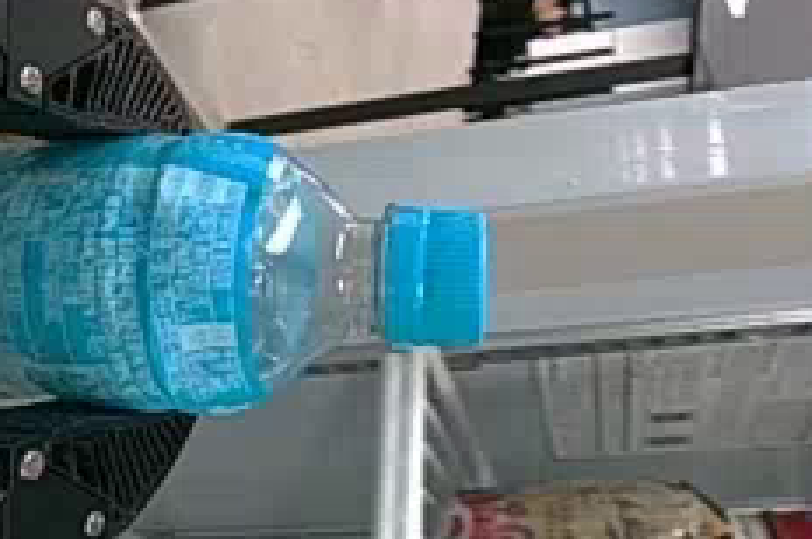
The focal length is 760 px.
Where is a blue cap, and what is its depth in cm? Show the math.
Position in the image: (435, 313)
Edge pixels: (435, 211), (435, 344)
Size in pixels = 344 - 211 = 133 px
Physical size: about 2.9 cm
Distance from the camera = focal length * physical size / size in pixels = 760 * 2.9 / 133 = 16.6 cm
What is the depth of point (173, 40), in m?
1.18
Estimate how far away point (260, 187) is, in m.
0.15
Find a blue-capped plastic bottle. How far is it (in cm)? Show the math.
Position in the image: (134, 274)
Edge pixels: (147, 138), (147, 407)
Size in pixels = 407 - 138 = 269 px
Physical size: about 5.5 cm
Distance from the camera = focal length * physical size / size in pixels = 760 * 5.5 / 269 = 15.5 cm
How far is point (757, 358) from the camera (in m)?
0.32
